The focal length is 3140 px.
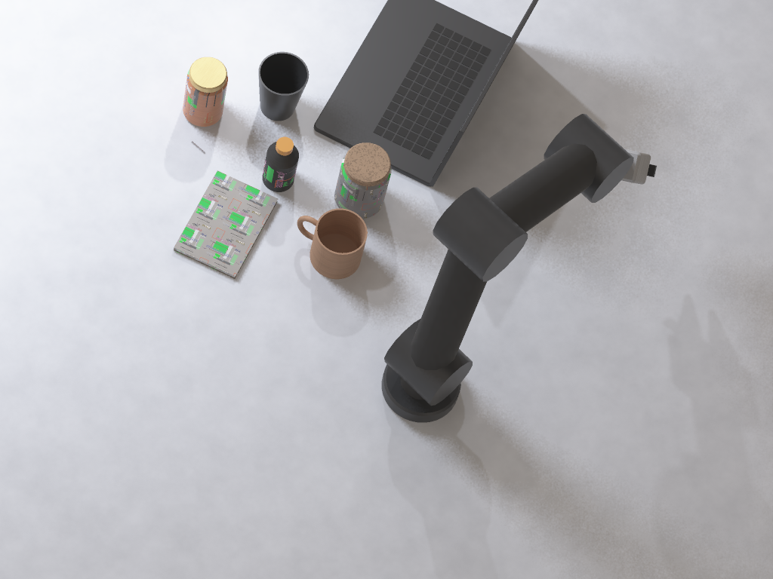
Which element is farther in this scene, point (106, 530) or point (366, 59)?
point (366, 59)

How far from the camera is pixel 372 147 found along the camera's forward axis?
17.798ft

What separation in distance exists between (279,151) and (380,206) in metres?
0.215

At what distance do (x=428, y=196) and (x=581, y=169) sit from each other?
0.500m

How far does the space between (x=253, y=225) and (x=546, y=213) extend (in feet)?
2.146

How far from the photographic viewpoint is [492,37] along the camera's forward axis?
5.699m

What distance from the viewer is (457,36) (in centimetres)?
568.9

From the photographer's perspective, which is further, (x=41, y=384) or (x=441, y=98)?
(x=441, y=98)

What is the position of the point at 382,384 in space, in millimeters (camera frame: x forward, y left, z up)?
(5352, 7, -163)

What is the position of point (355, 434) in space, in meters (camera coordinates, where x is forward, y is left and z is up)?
(5.319, 0.053, -0.247)

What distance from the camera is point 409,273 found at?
5472 mm

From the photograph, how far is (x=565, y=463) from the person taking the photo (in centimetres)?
534.6

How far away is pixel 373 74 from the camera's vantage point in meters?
5.631

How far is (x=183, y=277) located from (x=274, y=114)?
35.4 centimetres

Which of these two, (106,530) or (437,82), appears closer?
(106,530)

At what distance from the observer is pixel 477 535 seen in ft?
17.271

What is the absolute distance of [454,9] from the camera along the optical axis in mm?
5729
